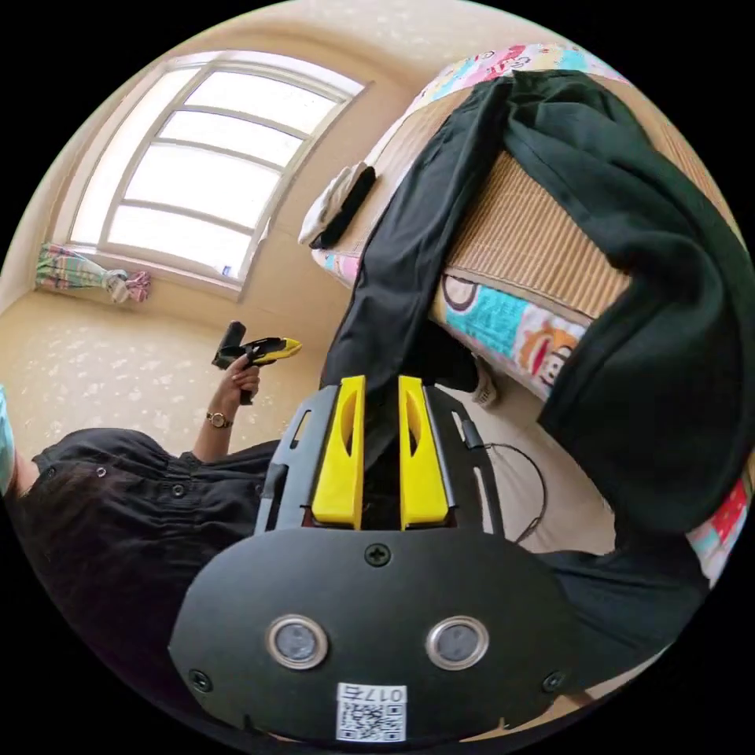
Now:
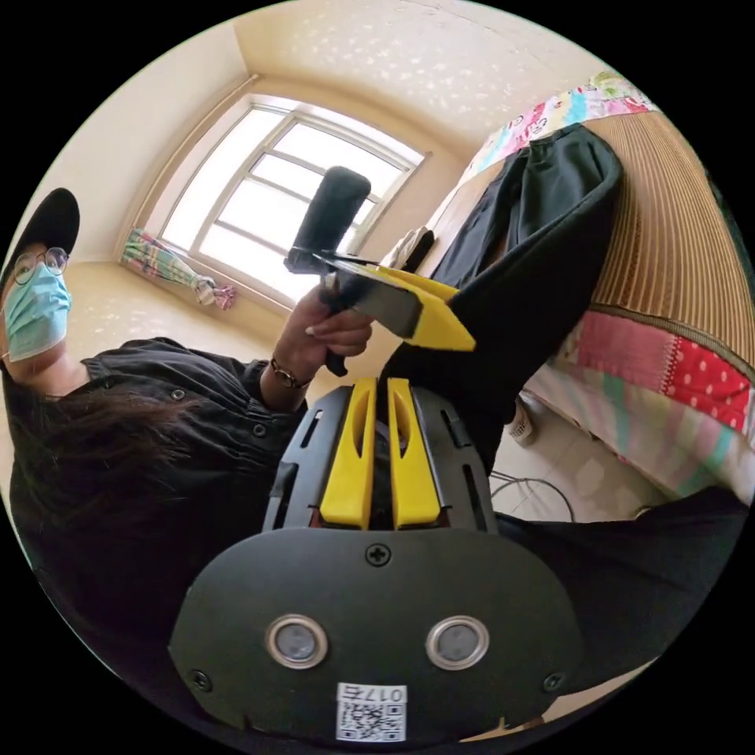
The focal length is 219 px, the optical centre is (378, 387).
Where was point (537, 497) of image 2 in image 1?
[506, 463]
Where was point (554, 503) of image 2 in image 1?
[524, 470]
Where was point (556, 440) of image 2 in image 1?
[520, 404]
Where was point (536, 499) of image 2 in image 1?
[506, 465]
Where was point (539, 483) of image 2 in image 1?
[507, 448]
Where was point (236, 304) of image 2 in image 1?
[152, 291]
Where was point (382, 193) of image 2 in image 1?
[312, 128]
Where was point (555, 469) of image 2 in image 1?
[523, 434]
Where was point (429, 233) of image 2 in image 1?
[369, 169]
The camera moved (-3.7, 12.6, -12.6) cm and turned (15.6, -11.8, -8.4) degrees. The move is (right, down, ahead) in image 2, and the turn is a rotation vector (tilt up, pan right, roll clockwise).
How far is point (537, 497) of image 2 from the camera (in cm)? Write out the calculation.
Match in image 1: (506, 463)
Lens distortion: too large to triangulate
Estimated depth ~ 62.2 cm
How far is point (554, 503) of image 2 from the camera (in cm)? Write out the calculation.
Match in image 1: (524, 470)
Lens distortion: too large to triangulate
Estimated depth ~ 55.1 cm
